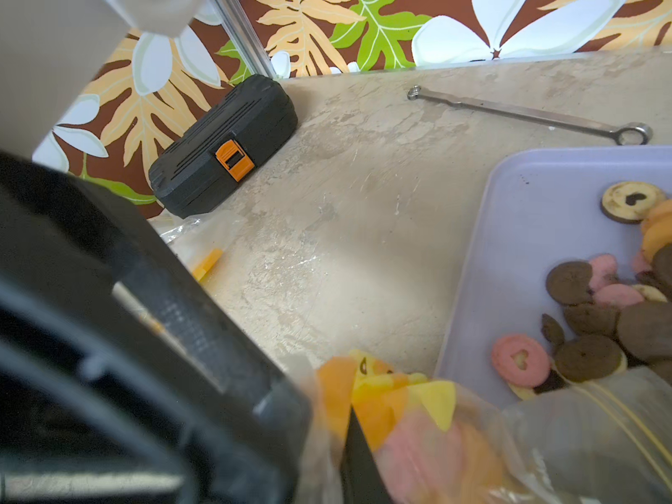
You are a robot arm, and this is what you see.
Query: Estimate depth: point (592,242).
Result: Around 20.6 cm.
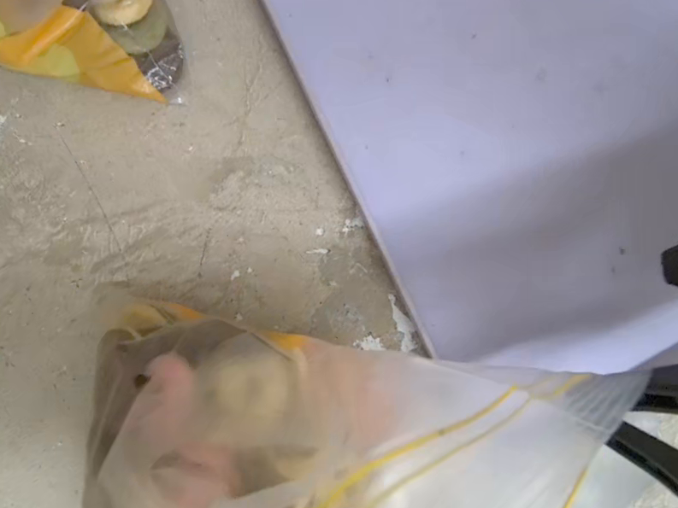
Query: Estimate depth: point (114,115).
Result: Around 28.7 cm.
